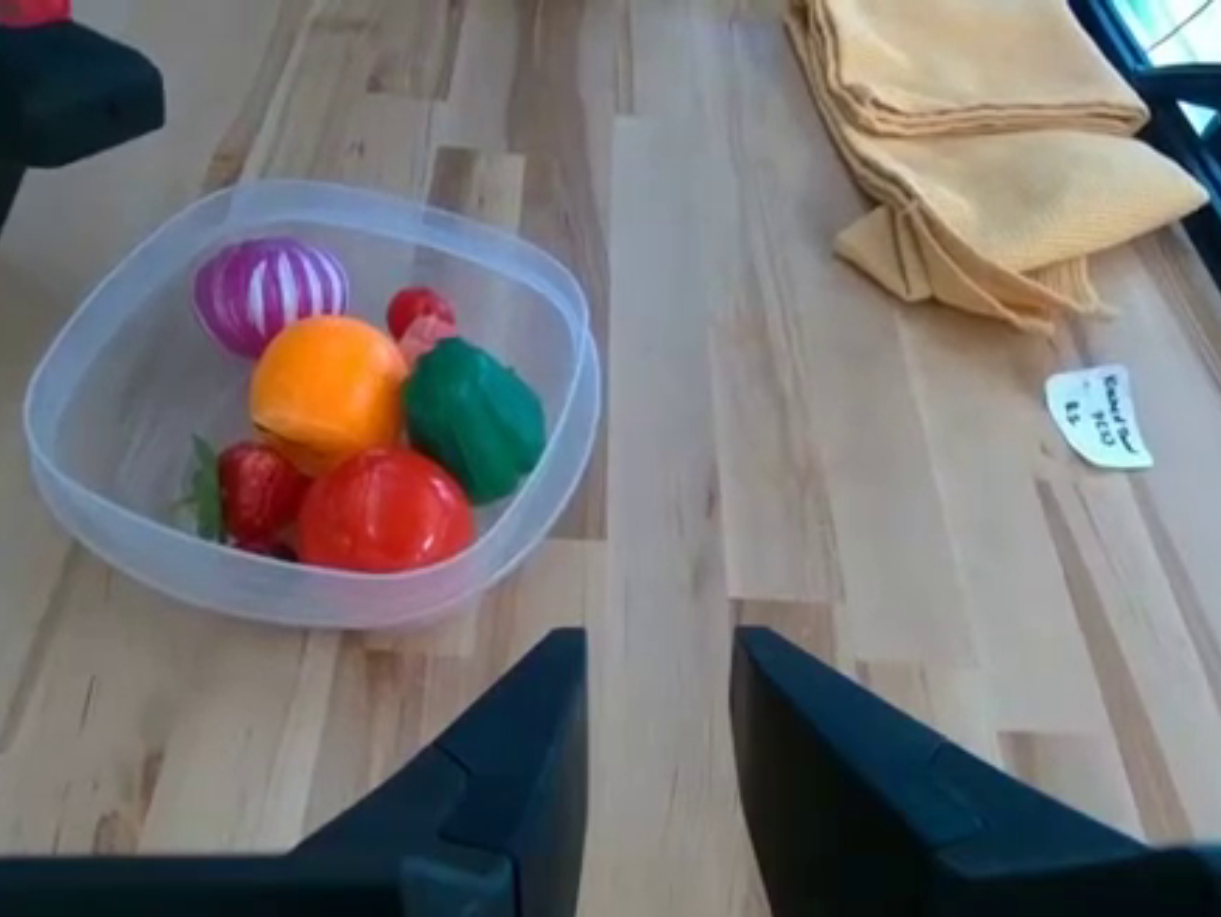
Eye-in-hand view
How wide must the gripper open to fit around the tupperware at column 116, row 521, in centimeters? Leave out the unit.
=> 19.5
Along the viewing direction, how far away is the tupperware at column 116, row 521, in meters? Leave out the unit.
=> 0.274
